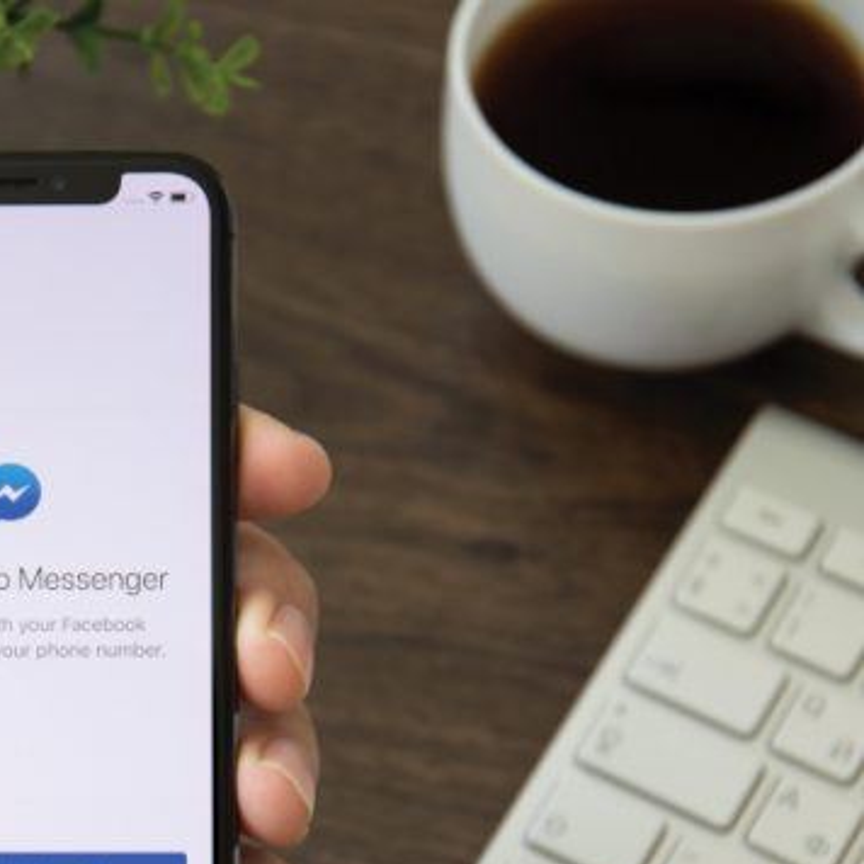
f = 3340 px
How far off is the smartphone from whoever took this picture (mm)?
=> 523
depth of the keyboard key at 673,760
In mm, please.
=> 551
i need the depth for point 724,828
In mm, please.
=> 545
What is the depth value of point 523,523 (mm)?
=> 584
camera to point 256,683 distance pls
In mm, please.
=> 523
From where this photo was taken, how far away is point 760,360 (mm)?
=> 594
Between the smartphone at 10,605 and point 724,828, how far is it (mm)?
=> 124
What's the length of the vector from point 256,683 to the keyboard key at 673,760 (mm)?
=> 77
